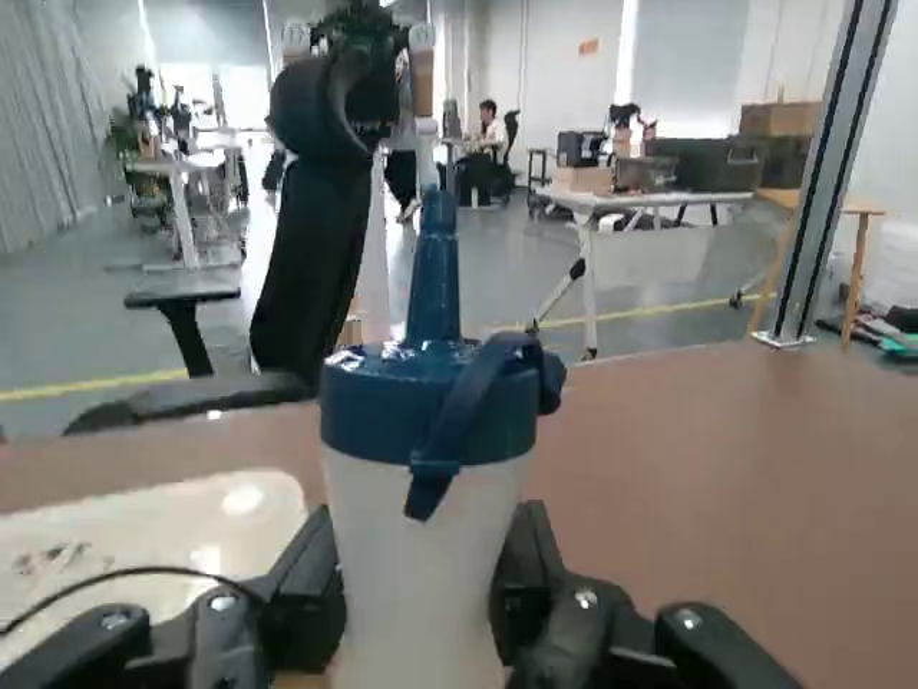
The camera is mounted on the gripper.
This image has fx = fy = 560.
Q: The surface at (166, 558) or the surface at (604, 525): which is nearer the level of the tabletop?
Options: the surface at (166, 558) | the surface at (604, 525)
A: the surface at (604, 525)
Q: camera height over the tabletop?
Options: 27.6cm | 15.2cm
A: 27.6cm
